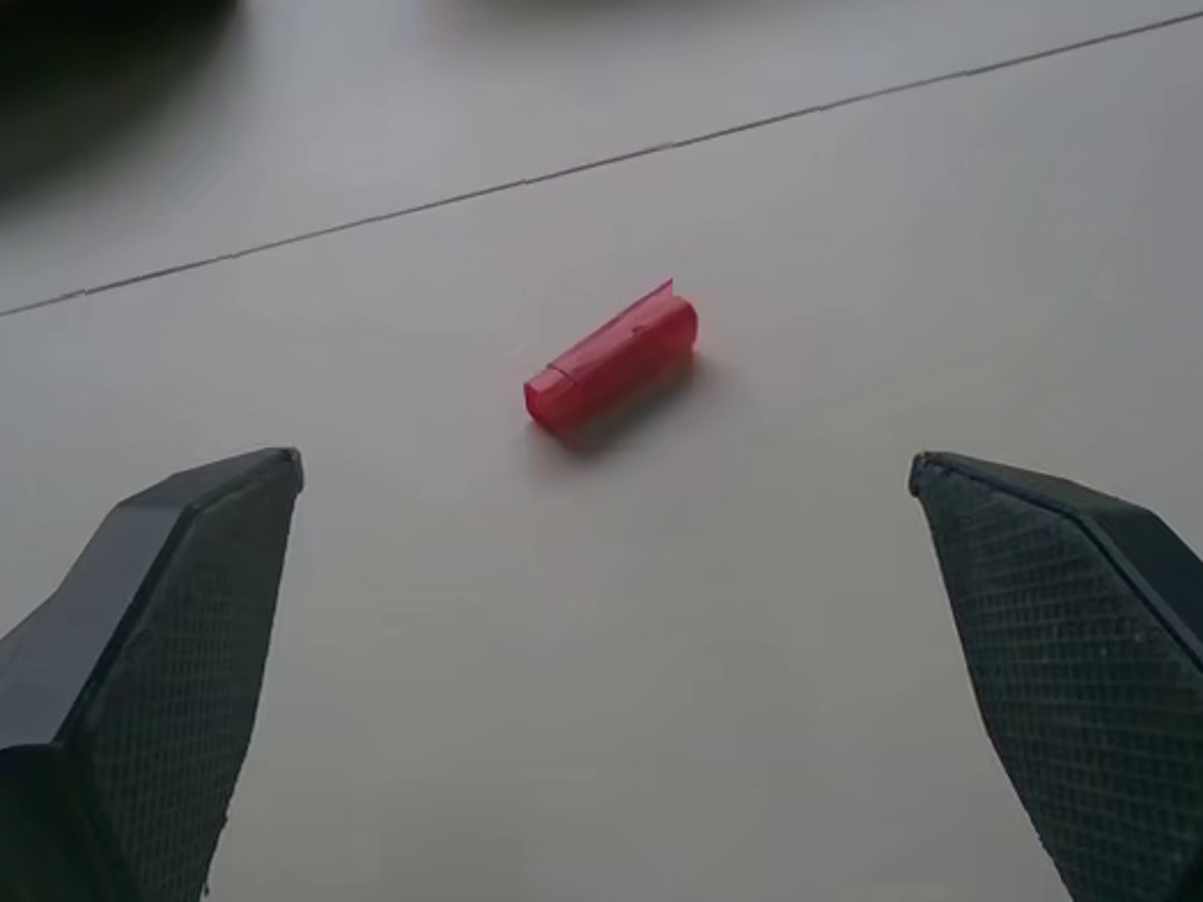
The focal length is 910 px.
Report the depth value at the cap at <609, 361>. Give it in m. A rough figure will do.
The cap at <609, 361> sits about 0.17 meters away.
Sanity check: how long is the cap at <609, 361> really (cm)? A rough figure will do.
Somewhere around 4 centimeters.
